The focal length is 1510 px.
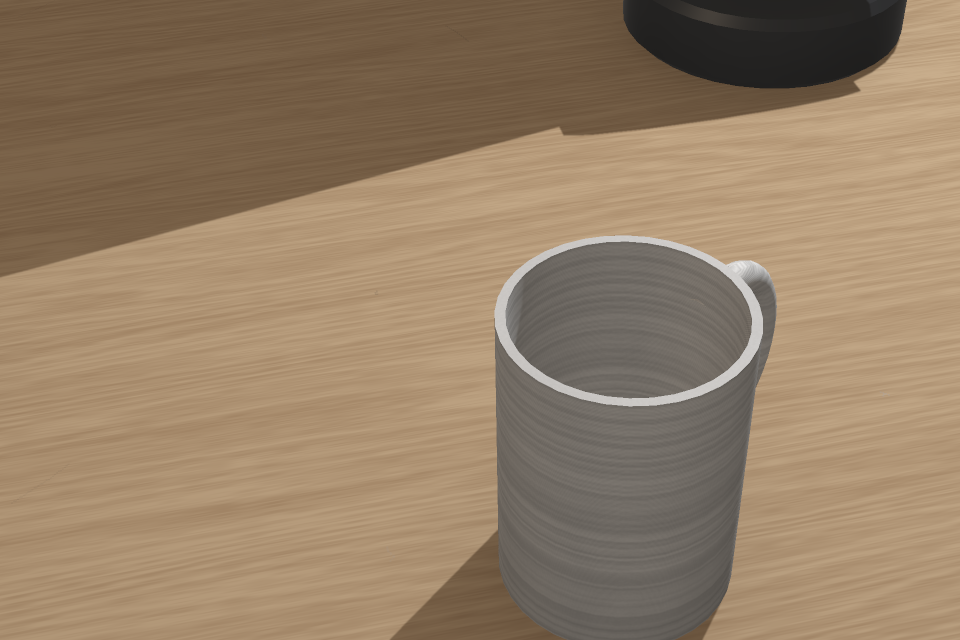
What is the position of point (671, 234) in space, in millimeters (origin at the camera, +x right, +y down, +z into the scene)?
(76, -34, 604)

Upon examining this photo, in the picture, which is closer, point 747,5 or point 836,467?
point 836,467

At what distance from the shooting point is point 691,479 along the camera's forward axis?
0.41m

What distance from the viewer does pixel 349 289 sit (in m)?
0.58

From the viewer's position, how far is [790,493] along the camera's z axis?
49.4cm

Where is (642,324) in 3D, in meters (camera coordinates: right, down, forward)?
(0.049, 0.001, 0.456)

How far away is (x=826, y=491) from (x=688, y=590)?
8.1cm

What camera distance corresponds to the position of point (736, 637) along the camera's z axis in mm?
449

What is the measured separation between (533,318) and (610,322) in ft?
0.09

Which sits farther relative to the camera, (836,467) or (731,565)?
(836,467)

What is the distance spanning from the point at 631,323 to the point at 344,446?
11.6cm

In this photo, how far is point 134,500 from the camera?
1.631 ft

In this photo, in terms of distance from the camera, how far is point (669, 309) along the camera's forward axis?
1.473 ft

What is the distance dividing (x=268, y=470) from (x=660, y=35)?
30.4 cm

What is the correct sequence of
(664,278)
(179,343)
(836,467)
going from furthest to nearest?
1. (179,343)
2. (836,467)
3. (664,278)

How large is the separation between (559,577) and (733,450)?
0.06 meters

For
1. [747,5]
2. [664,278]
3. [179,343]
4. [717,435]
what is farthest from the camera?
[747,5]

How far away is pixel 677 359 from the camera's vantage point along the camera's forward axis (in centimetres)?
45.9

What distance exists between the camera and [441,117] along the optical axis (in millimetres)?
675

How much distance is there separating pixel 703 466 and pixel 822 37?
323 mm

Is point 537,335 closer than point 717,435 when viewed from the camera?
No

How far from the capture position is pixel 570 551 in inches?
16.72

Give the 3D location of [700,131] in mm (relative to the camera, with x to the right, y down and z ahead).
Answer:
(96, -82, 662)
